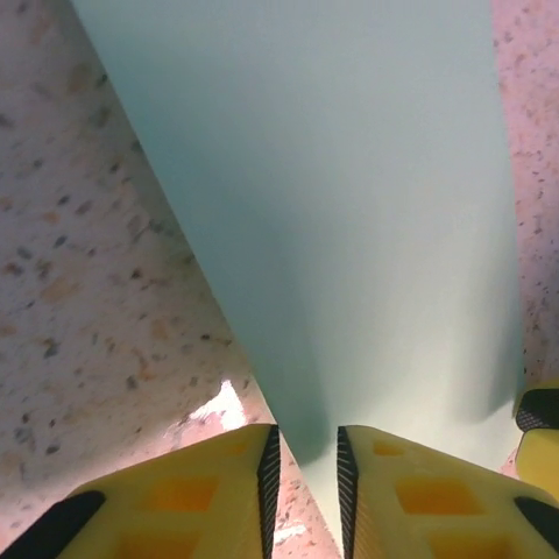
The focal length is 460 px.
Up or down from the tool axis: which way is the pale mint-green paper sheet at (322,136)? up
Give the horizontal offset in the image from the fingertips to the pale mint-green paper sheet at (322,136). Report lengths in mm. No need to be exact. 2 millimetres to the right
